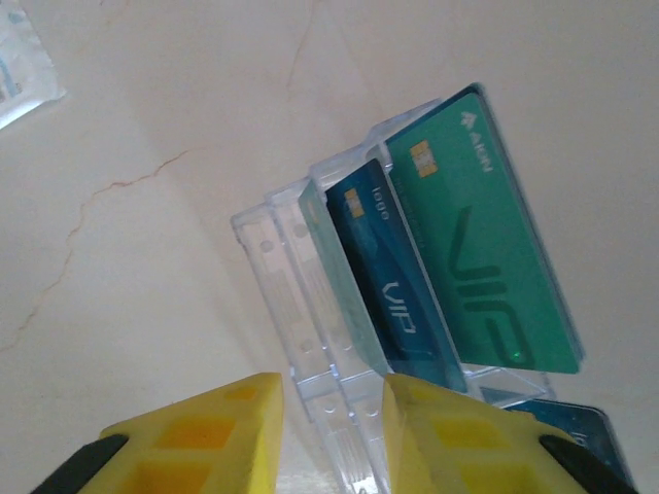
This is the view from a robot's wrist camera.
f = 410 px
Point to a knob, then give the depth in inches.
I don't see the knob anywhere in the frame.
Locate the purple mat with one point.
I can't find the purple mat in this picture.
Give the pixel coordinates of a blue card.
(x=383, y=279)
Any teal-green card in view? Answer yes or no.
yes
